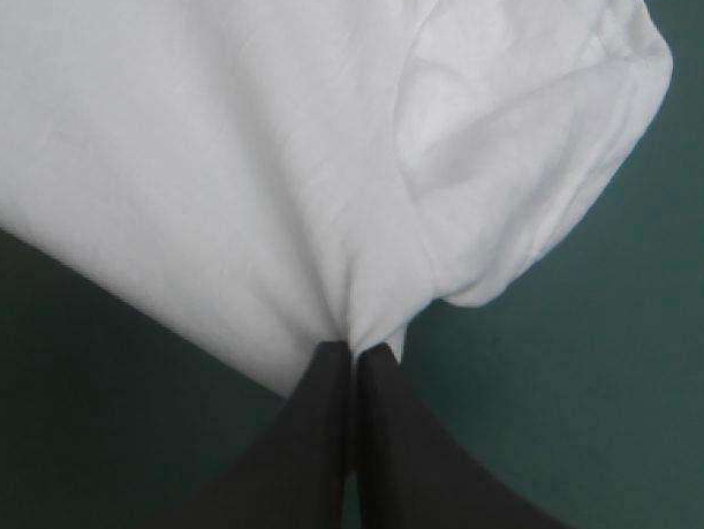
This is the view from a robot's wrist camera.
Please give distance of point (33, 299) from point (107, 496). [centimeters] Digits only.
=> 7.8
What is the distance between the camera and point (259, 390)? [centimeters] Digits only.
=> 21.7
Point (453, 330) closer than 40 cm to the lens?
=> yes
